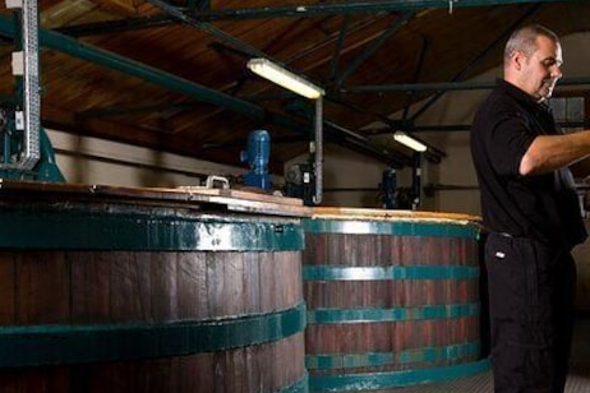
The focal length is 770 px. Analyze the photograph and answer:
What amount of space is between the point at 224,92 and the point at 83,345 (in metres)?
10.2

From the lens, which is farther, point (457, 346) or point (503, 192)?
point (457, 346)

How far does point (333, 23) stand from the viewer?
39.1ft

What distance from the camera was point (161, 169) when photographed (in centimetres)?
1393

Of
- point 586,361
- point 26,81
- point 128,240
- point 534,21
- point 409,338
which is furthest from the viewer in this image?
point 534,21

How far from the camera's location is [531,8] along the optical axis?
45.4 ft

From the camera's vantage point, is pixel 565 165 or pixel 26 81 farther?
pixel 26 81

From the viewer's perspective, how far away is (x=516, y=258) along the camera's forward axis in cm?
276

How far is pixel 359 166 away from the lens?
58.9 ft

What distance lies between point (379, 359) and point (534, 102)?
3991 millimetres

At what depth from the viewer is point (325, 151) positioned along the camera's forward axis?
17958 millimetres

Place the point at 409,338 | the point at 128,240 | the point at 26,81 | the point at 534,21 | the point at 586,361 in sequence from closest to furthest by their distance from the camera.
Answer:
1. the point at 128,240
2. the point at 26,81
3. the point at 409,338
4. the point at 586,361
5. the point at 534,21

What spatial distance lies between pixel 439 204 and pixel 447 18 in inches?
201

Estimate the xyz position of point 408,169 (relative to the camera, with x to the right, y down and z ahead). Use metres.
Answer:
(2.64, -0.64, 18.03)

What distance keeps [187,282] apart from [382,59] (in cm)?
1195

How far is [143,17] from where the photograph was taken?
27.7ft

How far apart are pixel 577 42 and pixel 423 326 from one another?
37.0 feet

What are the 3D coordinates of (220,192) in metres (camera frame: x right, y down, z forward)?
(-0.26, -0.01, 2.84)

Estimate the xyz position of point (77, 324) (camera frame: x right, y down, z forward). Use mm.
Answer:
(-655, 392, 2416)

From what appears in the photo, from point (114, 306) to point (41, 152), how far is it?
9.24 feet

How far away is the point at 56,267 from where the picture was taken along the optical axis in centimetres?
240

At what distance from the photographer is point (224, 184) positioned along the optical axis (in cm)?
372

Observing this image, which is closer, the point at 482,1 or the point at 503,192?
the point at 503,192
